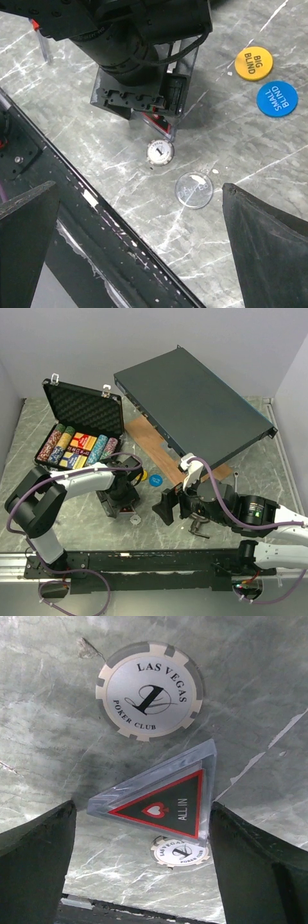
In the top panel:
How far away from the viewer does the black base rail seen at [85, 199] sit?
41.4 cm
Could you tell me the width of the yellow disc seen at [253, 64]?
5.1 cm
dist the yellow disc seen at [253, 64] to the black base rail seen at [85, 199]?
30.9 cm
